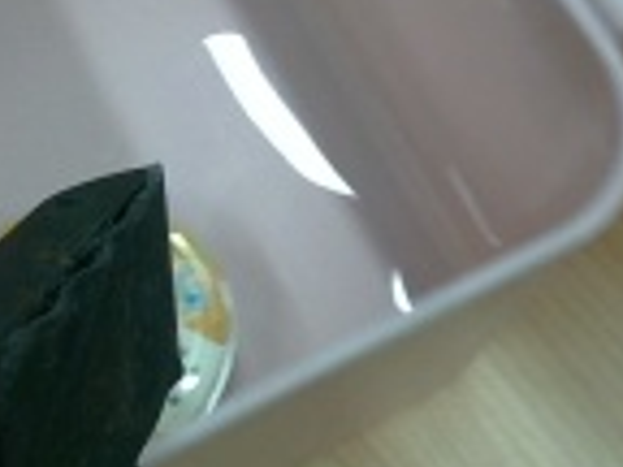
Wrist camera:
Question: Determine whether the pink box located at (248, 75) is positioned at a distance of less than 45 cm from the camera. True or false?
Answer: True.

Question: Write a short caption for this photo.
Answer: Looking into a glossy tray

Question: Depth-wise, the spot at pixel (525, 438) or the spot at pixel (80, 41): which comes first?
Answer: The spot at pixel (525, 438).

Question: How far away from the viewer does the spot at pixel (573, 304) sit (cm)?
Answer: ~26.4 cm.

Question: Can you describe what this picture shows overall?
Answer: The view looks down into a glossy, pale pinkish-grey container with a rounded corner, resting on a light wood-look surface. A dark, angular shape at the left partly hides a round, shiny item with patches of orange and blue. Bright reflections show on the container's inside, and the picture is rather blurry.

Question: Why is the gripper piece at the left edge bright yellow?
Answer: It isn't yellow; the piece at the left edge is black or very dark.

